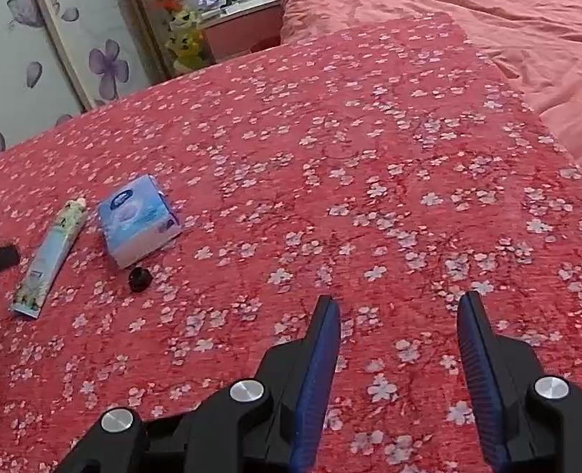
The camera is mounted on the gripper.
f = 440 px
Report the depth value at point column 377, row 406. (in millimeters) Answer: 171mm from the camera.
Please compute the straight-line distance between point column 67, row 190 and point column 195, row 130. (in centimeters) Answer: It's about 14.8cm.
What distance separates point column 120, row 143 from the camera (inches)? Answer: 17.4in, roughly.
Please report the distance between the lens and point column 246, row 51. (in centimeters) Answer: Point column 246, row 51 sits about 197.5cm away.
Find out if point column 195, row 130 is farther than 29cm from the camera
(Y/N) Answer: Y
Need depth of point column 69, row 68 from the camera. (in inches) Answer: The depth is 60.6in.
